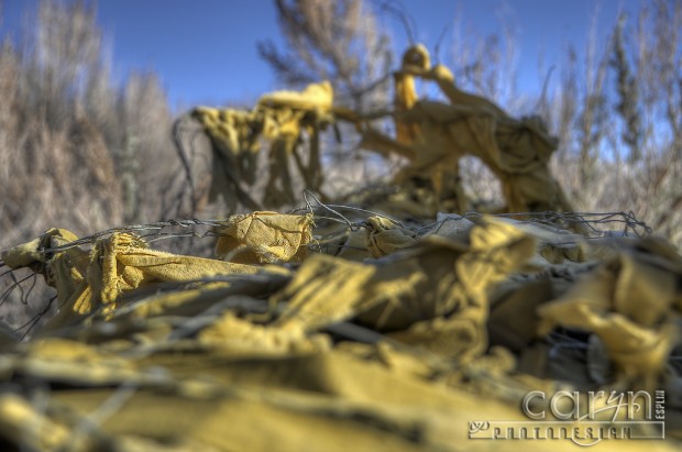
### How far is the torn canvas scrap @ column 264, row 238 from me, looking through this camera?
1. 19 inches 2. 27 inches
2

